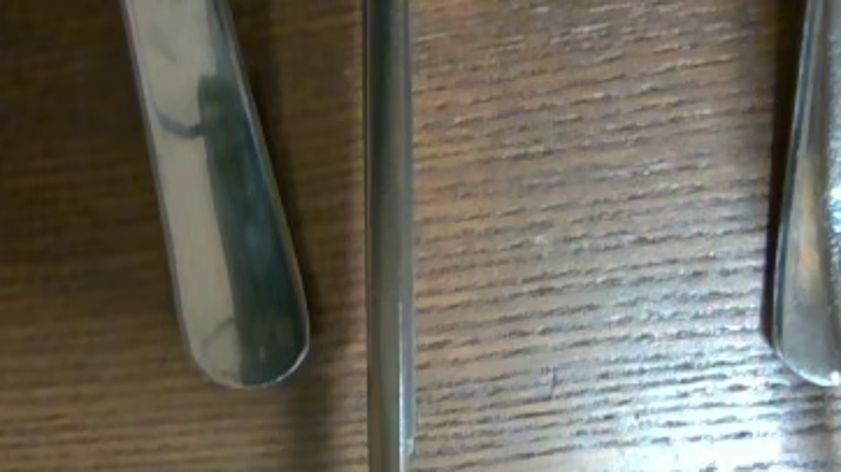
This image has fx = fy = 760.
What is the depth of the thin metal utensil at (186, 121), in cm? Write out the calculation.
Actual span ≈ 1.5 cm
Opposite edges: (148, 129), (253, 108)
Span in the image = sqrt((253 - 148)^2 + (129 - 108)^2) = 107 px
Depth = focal length * actual span / span in the image = 760 * 1.5 / 107 = 10.7 cm
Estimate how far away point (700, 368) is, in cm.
11.2
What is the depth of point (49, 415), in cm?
11.7
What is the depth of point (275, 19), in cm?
9.6
